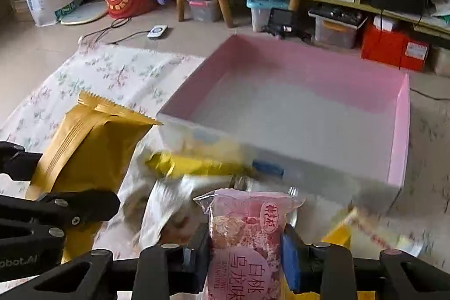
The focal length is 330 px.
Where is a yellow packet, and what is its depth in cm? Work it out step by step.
Position in the image: (170, 165)
Edge pixels: (145, 163), (245, 168)
Size in the image = sqrt((245 - 145)^2 + (168 - 163)^2) = 100 px
Physical size: about 9.6 cm
Depth = focal length * physical size / size in the image = 330 * 9.6 / 100 = 31.7 cm
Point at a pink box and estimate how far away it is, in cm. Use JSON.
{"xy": [321, 120], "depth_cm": 38.3}
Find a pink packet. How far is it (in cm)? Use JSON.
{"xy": [245, 222], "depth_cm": 12.8}
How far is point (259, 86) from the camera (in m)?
0.42
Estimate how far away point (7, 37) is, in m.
1.41
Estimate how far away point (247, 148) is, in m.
0.30
